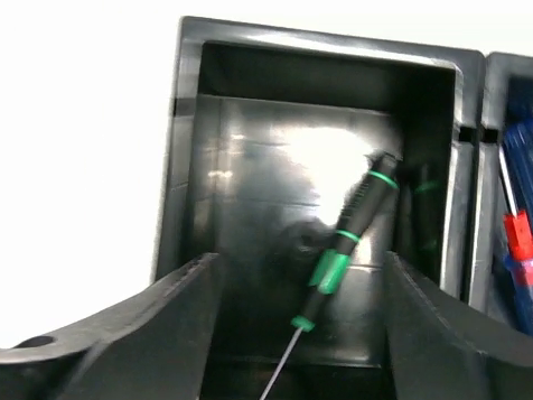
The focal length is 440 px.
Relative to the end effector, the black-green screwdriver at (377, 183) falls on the right.
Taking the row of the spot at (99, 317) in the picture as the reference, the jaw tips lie above it.
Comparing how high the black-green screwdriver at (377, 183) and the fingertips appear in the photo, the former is higher.
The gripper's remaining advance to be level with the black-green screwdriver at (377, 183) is 3.1 inches.
